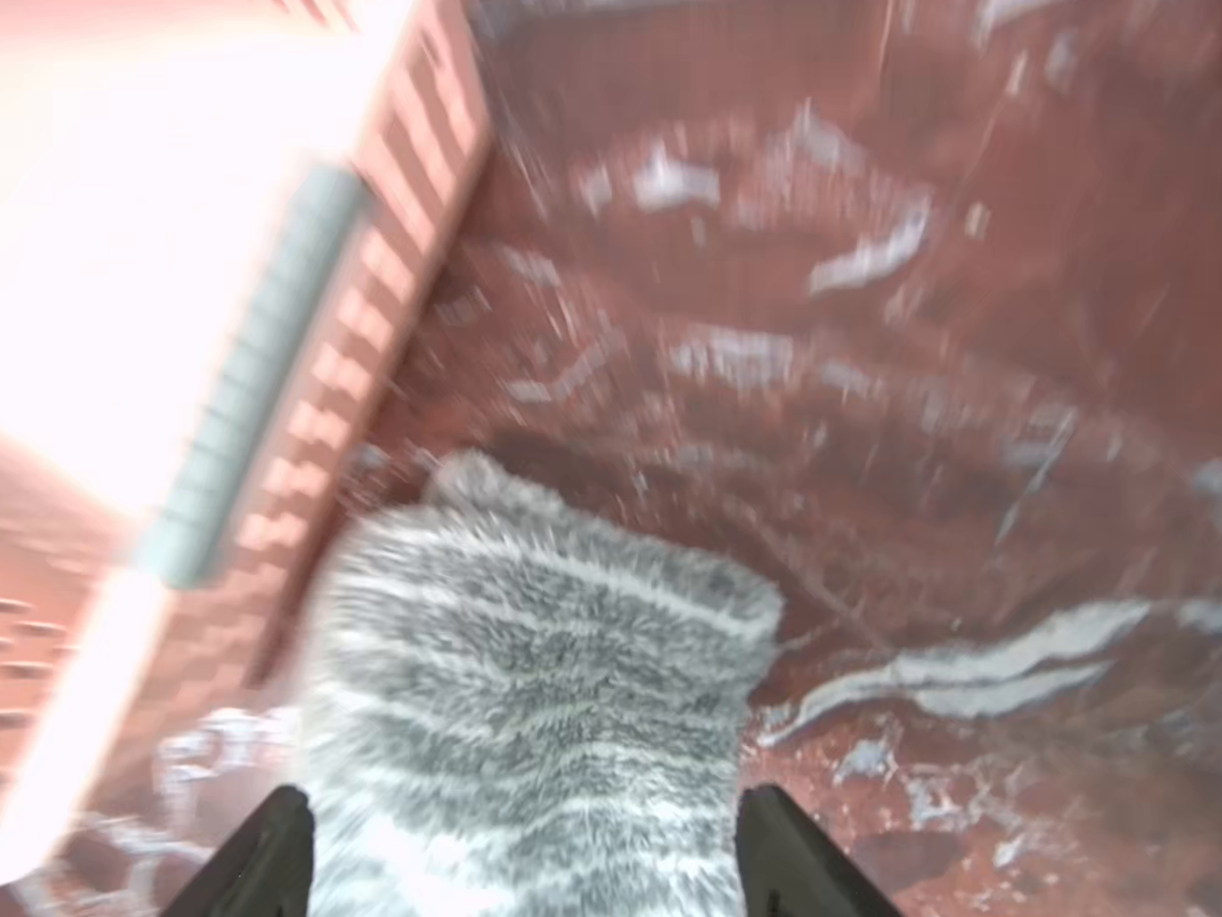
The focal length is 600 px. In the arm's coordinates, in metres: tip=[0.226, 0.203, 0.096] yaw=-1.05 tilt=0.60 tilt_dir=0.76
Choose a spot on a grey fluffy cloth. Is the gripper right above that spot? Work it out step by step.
Grey fluffy cloth: at (587, 799)
Spot straight below the gripper: (563, 717)
Offset right in the image ~ 0.006 m
Offset up in the image ~ -0.020 m
Image right, in the arm's axes = (cos(yaw), sin(yaw)) = (cos(-1.05), sin(-1.05)) = (0.498, -0.867)
Image up, in the arm's axes = (-sin(yaw), cos(yaw)) = (0.867, 0.498)
Move = offset right * image right + offset up * image up = 0.006 * (0.498, -0.867) + (-0.020) * (0.867, 0.498) = (-0.014, -0.015) m
New position = tip + move = (0.226, 0.203) + (-0.014, -0.015) = (0.212, 0.188) m
Distance to move = sqrt((-0.014)**2 + (-0.015)**2) = 0.021 m
Lined up (within 0.02 m)? 0.021 >= 0.02, so no
